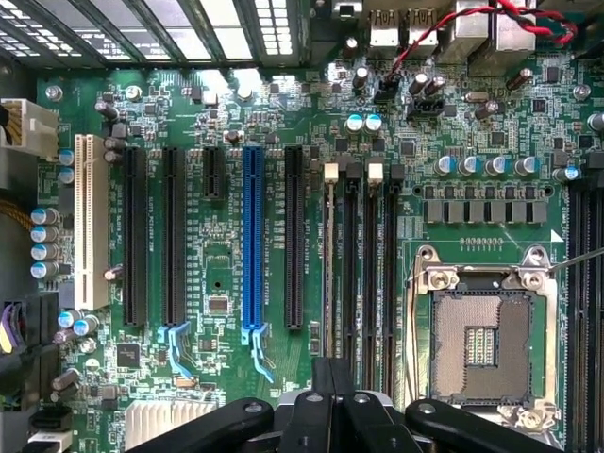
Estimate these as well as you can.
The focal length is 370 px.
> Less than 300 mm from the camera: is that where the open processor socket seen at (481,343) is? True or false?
True.
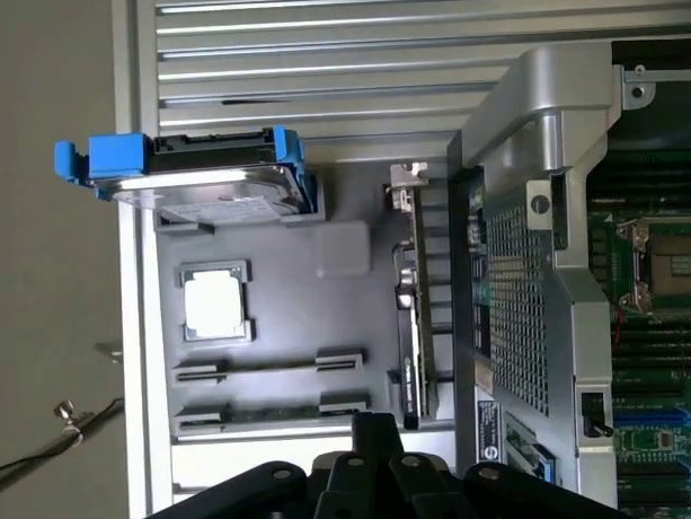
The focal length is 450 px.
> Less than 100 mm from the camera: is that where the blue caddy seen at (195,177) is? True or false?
False.
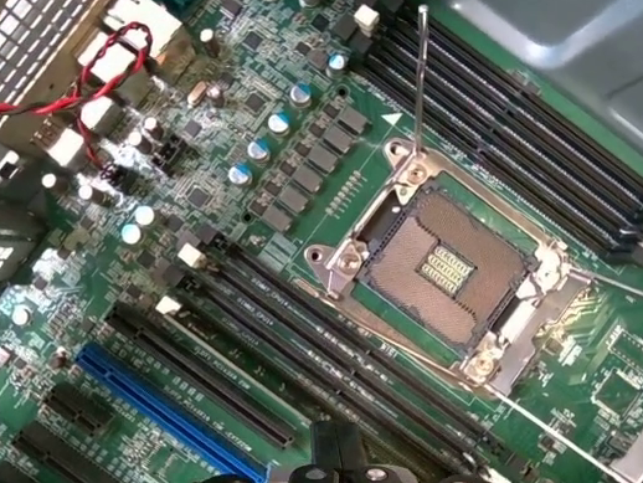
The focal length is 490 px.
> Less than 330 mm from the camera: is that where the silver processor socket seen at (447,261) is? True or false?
True.
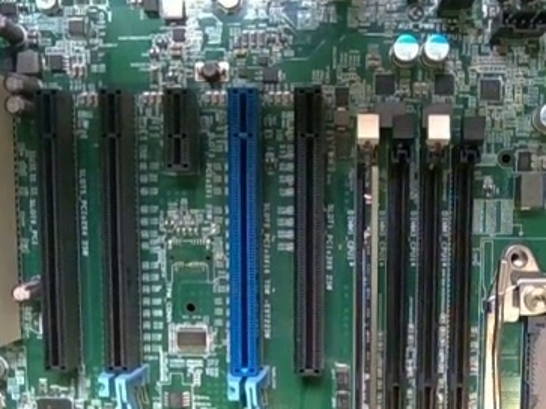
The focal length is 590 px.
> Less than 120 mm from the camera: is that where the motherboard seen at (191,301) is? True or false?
False.
